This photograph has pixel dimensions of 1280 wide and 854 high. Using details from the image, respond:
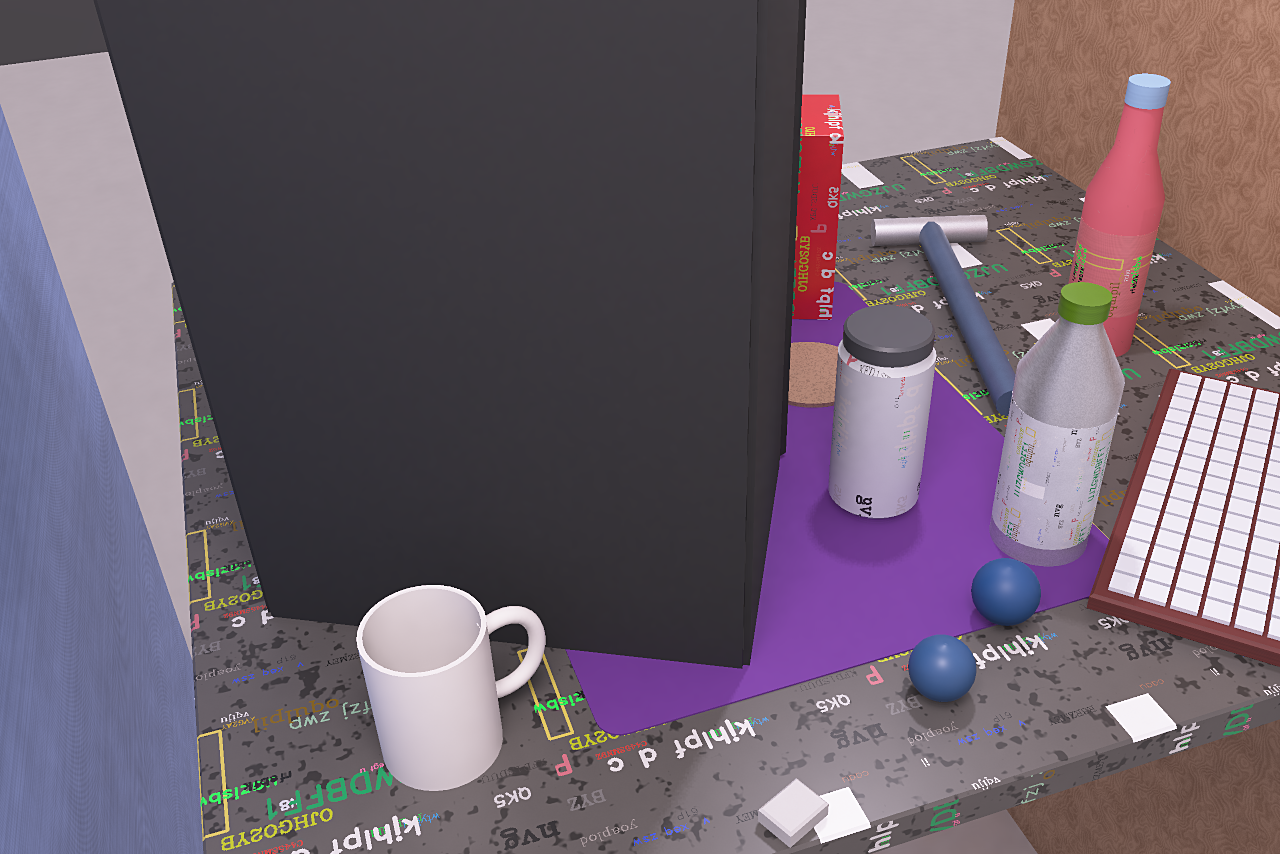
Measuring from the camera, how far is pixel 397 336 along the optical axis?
0.667m

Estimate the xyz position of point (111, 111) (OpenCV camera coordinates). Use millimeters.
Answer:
(-1816, -1084, 4226)

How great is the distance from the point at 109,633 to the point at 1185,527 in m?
0.857

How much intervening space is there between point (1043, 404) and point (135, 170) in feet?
11.875

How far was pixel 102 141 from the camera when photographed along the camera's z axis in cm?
400.6

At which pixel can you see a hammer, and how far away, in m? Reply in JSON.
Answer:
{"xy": [956, 289], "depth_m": 1.102}

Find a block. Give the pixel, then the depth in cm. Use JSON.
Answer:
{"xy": [793, 812], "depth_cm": 66.6}

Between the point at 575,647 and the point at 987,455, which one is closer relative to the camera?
the point at 575,647

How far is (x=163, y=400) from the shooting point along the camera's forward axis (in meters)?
2.744

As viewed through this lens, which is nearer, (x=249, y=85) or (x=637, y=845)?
(x=249, y=85)

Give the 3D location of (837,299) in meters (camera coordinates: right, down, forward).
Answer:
(0.183, -0.118, 1.139)

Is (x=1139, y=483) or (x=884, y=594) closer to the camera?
(x=884, y=594)

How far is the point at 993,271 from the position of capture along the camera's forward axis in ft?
3.858

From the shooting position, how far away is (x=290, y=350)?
68.6 cm

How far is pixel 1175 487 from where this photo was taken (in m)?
0.875

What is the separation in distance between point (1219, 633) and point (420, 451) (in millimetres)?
503

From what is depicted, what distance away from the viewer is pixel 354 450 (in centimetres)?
72.1

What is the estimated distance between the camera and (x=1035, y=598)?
769 mm

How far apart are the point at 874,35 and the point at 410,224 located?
14.229 feet
